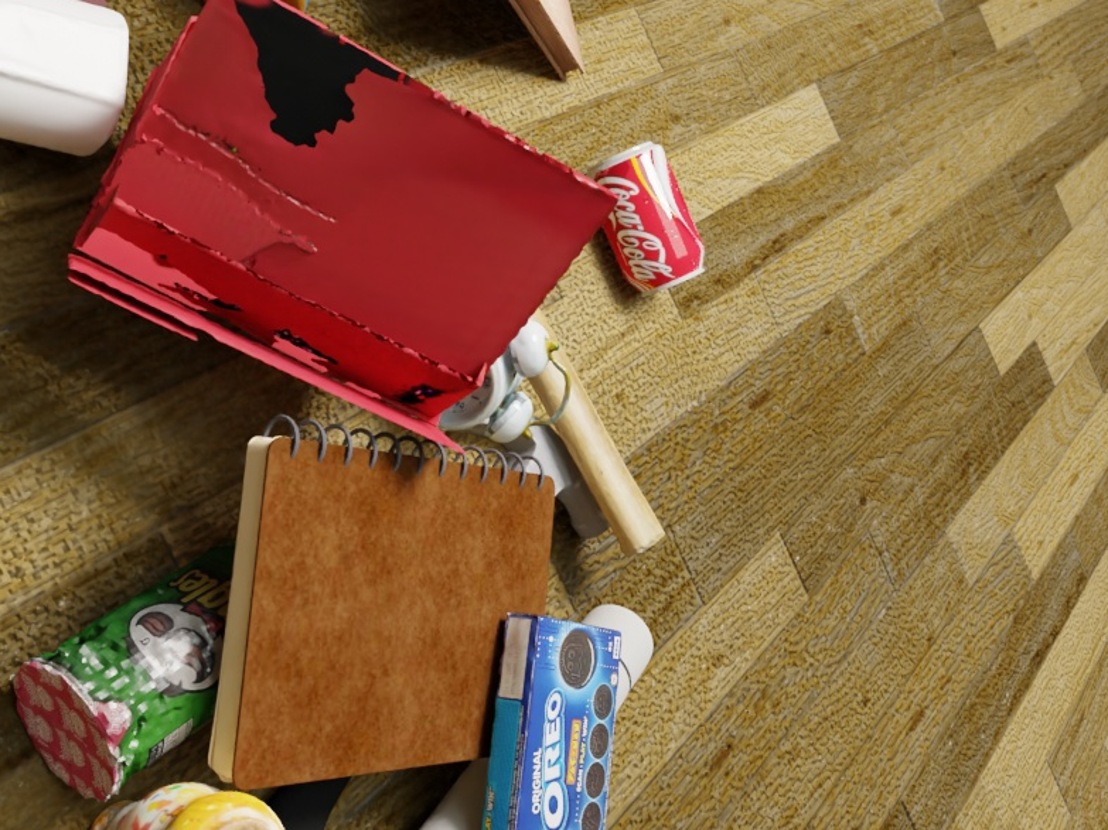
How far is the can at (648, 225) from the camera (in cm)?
97.7
